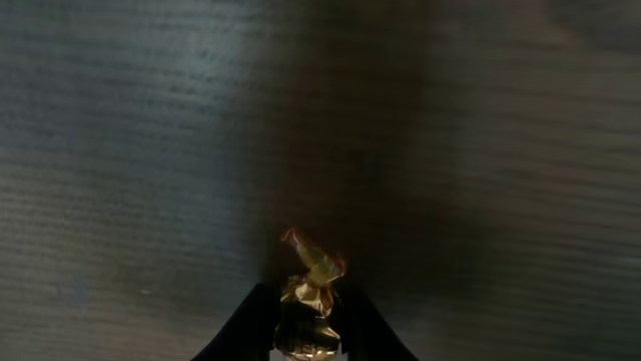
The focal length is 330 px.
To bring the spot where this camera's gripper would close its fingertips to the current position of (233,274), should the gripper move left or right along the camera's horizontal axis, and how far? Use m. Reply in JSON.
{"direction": "left", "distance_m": 0.026}

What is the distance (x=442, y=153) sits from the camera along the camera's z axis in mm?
87

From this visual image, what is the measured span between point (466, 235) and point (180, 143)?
84 millimetres

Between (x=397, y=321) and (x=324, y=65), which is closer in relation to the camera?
(x=324, y=65)

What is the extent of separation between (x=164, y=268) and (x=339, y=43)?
8.2 centimetres

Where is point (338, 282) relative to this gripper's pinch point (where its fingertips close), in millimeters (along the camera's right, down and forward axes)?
(6, 0, 1)

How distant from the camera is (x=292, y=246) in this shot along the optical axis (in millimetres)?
96

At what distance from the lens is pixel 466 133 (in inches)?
3.35

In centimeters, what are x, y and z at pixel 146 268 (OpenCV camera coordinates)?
(-5.2, 2.6, 10.0)

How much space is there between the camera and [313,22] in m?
0.08

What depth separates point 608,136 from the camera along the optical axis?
85 millimetres

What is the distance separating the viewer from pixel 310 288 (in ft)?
0.30

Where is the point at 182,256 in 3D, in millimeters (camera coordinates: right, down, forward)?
(-41, 22, 98)

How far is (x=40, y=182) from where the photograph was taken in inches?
3.56

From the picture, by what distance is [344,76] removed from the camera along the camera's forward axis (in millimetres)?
80

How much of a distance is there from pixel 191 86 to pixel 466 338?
114mm

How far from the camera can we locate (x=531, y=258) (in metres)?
0.10

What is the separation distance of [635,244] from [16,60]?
0.572 ft

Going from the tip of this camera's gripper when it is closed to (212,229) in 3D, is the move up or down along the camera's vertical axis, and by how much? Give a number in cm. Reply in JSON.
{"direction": "up", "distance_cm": 1.7}

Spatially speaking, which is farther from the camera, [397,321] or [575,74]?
[397,321]

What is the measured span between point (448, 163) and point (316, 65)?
0.04 metres

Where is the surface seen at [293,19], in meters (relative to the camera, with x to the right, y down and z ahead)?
(-0.006, -0.038, 0.076)

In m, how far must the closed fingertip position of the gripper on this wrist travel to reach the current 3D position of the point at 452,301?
0.04

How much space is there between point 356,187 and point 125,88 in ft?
0.21

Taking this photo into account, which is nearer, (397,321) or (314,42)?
(314,42)
